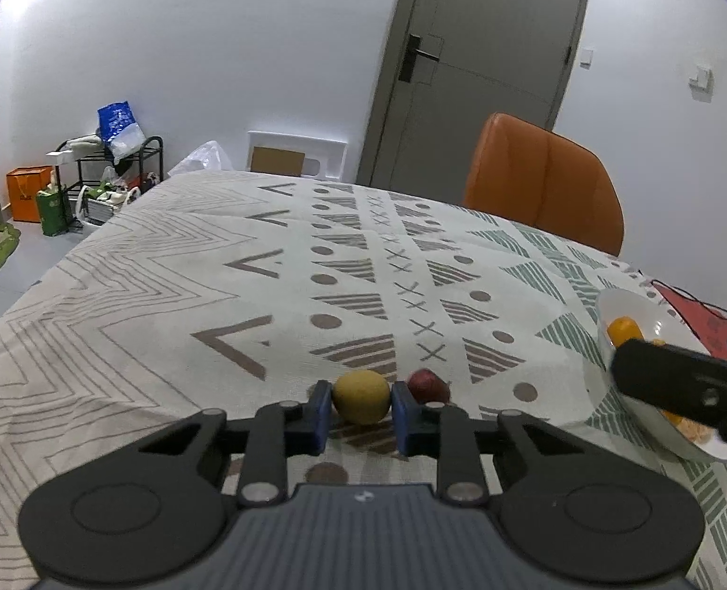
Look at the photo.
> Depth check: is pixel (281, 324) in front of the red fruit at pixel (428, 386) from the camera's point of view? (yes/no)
No
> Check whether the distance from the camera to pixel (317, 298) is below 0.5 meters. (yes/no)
Yes
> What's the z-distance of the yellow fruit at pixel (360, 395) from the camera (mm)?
The depth is 140 millimeters.
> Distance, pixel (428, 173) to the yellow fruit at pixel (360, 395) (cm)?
About 162.5 centimeters.
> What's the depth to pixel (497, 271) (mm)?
The depth is 306 millimeters.
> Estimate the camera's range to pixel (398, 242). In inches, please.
Close to 12.5 inches.
